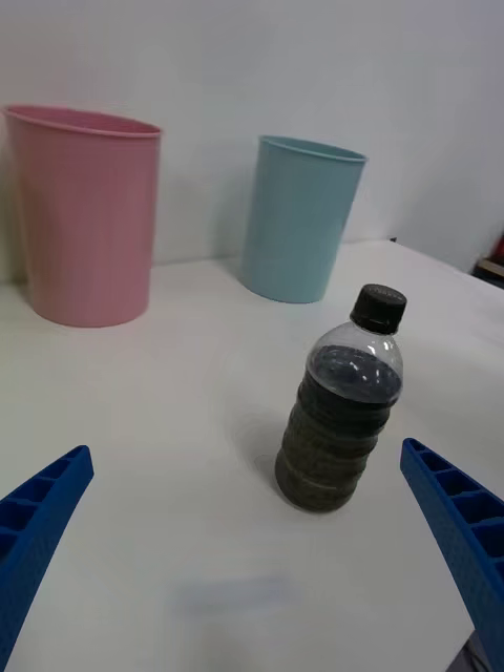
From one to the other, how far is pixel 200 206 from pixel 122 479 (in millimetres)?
486

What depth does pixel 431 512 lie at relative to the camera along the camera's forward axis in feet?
0.417

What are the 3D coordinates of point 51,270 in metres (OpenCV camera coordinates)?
(-0.223, -0.076, 0.461)

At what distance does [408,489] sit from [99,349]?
0.351 meters

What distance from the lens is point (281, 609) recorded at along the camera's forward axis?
0.864ft

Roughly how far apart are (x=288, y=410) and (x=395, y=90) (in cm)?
72.0

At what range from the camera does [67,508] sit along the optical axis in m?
0.133

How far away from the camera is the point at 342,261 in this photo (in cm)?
86.6

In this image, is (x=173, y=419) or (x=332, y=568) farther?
(x=173, y=419)

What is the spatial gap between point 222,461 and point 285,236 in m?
0.361

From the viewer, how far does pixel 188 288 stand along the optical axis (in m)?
0.636

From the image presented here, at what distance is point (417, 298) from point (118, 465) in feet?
2.049

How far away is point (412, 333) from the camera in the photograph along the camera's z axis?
25.03 inches

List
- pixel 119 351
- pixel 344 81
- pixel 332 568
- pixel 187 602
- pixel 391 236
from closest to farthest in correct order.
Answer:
1. pixel 187 602
2. pixel 332 568
3. pixel 119 351
4. pixel 344 81
5. pixel 391 236

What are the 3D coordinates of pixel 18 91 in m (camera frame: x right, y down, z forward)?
(-0.264, -0.280, 0.464)

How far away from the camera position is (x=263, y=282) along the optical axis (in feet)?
2.126

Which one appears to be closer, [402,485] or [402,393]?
[402,485]

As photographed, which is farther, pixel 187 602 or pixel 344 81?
pixel 344 81

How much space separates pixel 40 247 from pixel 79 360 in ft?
0.436

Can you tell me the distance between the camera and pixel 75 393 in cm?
39.9

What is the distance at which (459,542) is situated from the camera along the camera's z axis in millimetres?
107

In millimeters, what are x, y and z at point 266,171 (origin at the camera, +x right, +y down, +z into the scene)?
(22, -236, 584)

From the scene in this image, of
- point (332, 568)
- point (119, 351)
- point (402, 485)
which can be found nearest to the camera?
point (332, 568)
